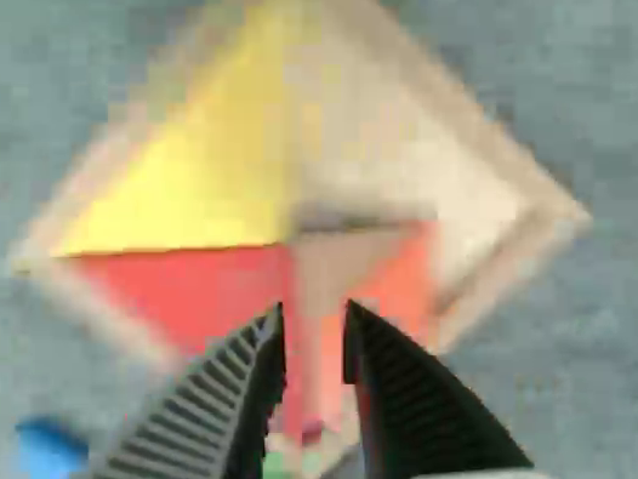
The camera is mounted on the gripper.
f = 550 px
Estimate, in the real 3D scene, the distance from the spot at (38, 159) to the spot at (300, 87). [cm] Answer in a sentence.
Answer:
As the crow flies, the spot at (38, 159) to the spot at (300, 87) is 8.0 cm.
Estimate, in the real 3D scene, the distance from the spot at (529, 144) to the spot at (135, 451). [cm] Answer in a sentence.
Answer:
As the crow flies, the spot at (529, 144) to the spot at (135, 451) is 12.9 cm.
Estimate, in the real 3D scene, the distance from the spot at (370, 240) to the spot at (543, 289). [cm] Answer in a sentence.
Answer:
As the crow flies, the spot at (370, 240) to the spot at (543, 289) is 5.7 cm.
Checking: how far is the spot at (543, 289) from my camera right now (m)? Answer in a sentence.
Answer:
Measured from the camera, the spot at (543, 289) is 0.166 m away.
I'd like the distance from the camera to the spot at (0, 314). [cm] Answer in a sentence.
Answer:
Measured from the camera, the spot at (0, 314) is 17.7 cm away.
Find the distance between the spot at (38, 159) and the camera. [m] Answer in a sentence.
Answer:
Relative to the camera, the spot at (38, 159) sits at a depth of 0.165 m.
